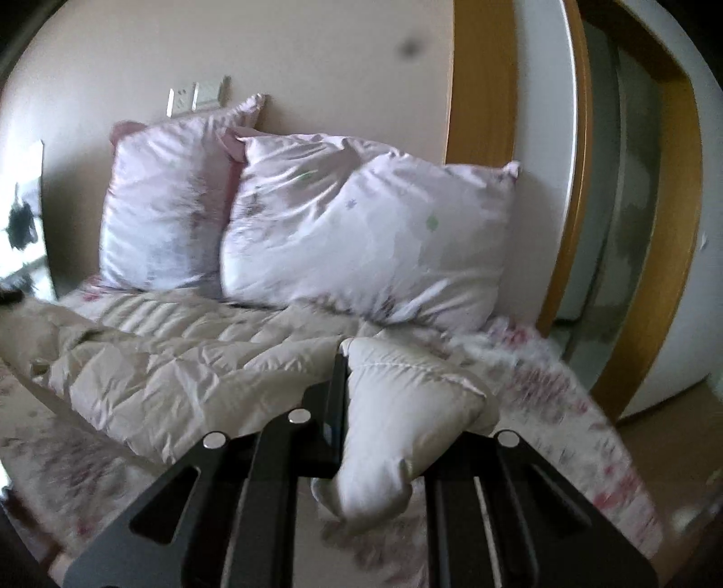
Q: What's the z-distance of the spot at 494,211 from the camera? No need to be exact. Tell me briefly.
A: 45 centimetres or so.
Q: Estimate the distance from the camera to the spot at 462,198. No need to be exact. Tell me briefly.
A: It's roughly 44 centimetres from the lens.
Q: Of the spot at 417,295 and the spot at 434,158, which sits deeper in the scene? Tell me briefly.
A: That's the spot at 434,158.
